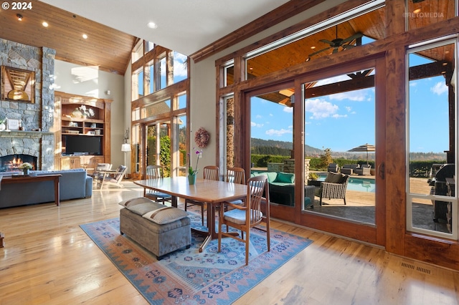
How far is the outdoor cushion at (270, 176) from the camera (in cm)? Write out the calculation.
Endpoints: (262, 173), (277, 173)
True span ≈ 26.7 cm
Apparent span = 277 − 262 = 15 px
Focal length ≈ 220 px
Depth = focal length × true span / apparent span = 220 × 26.7 / 15 = 391.6 cm
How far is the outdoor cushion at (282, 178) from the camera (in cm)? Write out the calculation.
Endpoints: (275, 177), (294, 178)
True span ≈ 31.0 cm
Apparent span = √((294 − 275)² + (178 − 177)²) = 19 px
Depth = focal length × true span / apparent span = 220 × 31.0 / 19 = 358.9 cm
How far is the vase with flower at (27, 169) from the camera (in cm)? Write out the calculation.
Endpoints: (26, 162), (26, 175)
True span ≈ 27.3 cm
Apparent span = 175 − 162 = 13 px
Depth = focal length × true span / apparent span = 220 × 27.3 / 13 = 462.0 cm
